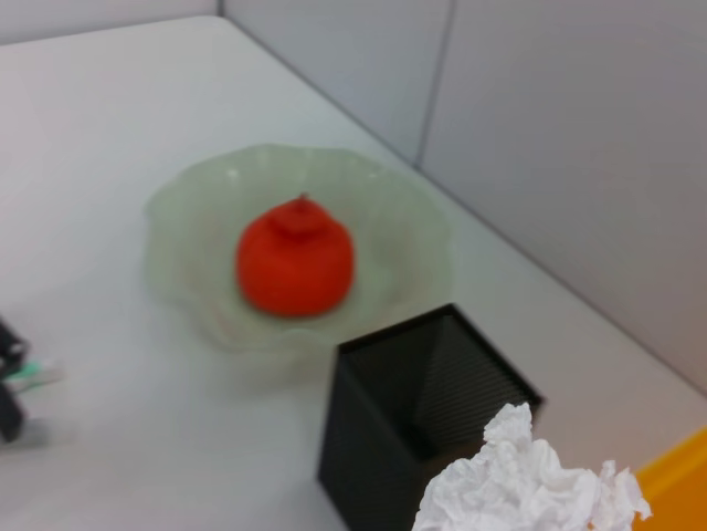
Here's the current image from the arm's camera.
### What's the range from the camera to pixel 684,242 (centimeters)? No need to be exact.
44 cm

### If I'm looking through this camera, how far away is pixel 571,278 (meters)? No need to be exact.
0.53 m

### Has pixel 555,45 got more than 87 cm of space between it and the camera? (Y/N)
N

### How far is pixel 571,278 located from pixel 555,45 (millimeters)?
175 mm

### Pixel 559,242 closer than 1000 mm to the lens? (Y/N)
Y

